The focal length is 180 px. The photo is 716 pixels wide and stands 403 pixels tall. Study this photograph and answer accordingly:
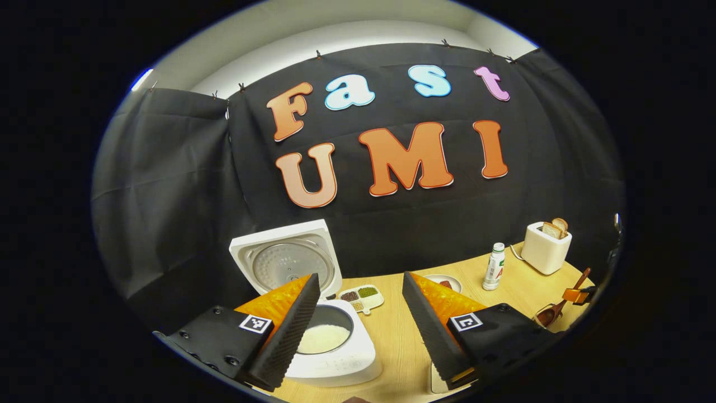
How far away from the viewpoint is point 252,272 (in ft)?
1.173

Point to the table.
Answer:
(400, 341)

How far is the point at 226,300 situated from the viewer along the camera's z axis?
0.584 metres

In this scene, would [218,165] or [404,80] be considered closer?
[404,80]

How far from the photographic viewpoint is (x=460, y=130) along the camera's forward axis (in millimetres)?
600

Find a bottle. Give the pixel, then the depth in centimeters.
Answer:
(493, 266), 40.4 centimeters

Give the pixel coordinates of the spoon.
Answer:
(555, 310)

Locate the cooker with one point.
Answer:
(330, 347)

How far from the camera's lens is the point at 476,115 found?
1.792 feet

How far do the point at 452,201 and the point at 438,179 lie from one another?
123mm

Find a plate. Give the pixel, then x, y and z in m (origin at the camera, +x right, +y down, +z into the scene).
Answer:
(455, 285), at (0.347, 0.329, 0.507)

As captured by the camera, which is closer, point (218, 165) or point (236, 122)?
point (218, 165)

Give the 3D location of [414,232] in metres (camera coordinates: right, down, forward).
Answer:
(0.253, 0.144, 0.762)

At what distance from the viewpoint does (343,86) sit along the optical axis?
0.714 metres

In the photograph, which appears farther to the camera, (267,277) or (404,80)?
(404,80)

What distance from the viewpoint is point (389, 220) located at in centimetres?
78.4

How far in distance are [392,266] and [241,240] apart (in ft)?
2.309

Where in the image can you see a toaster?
(545, 246)

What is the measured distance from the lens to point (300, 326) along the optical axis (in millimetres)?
84

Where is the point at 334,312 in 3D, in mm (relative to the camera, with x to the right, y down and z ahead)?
(-63, 326, 391)

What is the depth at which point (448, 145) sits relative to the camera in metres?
0.637

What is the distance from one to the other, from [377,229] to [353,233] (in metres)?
0.121

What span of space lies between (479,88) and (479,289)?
0.940 m
